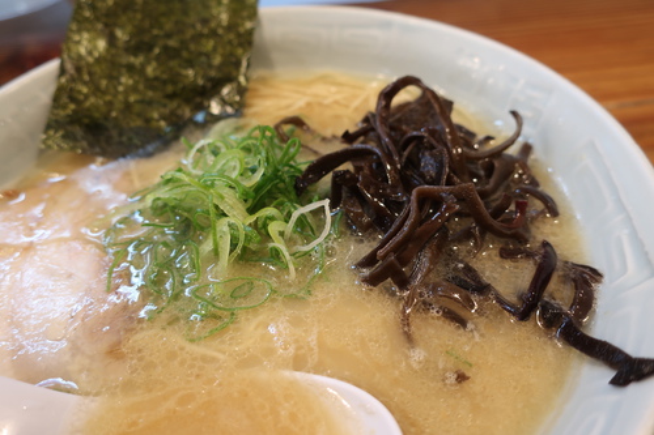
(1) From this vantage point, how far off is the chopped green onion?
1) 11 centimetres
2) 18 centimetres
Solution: 2
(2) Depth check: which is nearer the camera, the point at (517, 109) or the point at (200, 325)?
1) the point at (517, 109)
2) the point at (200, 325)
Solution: 2
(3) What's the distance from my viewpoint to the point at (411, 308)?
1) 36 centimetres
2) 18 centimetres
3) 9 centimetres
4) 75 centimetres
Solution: 2
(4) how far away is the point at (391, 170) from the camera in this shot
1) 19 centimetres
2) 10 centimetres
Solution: 1
